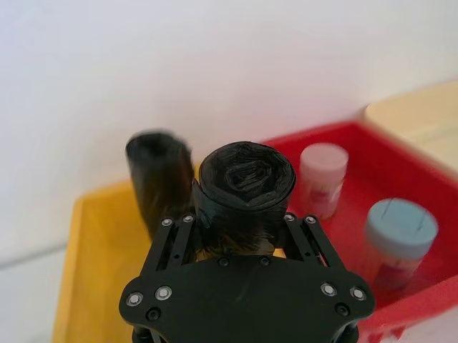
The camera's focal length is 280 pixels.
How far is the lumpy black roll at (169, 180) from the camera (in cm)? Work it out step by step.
Actual span ≈ 4.9 cm
Endpoints: (134, 188), (193, 175)
Span in pixels = √((193 - 134)² + (188 - 175)²) = 60 px
Depth = focal length × actual span / span in pixels = 280 × 4.9 / 60 = 22.9 cm
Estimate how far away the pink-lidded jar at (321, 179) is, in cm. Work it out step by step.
Actual span ≈ 4.9 cm
Endpoints: (300, 176), (342, 183)
Span in pixels = √((342 - 300)² + (183 - 176)²) = 43 px
Depth = focal length × actual span / span in pixels = 280 × 4.9 / 43 = 31.9 cm
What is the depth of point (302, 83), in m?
0.361
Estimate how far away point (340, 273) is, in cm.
10.6
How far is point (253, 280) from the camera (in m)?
0.104
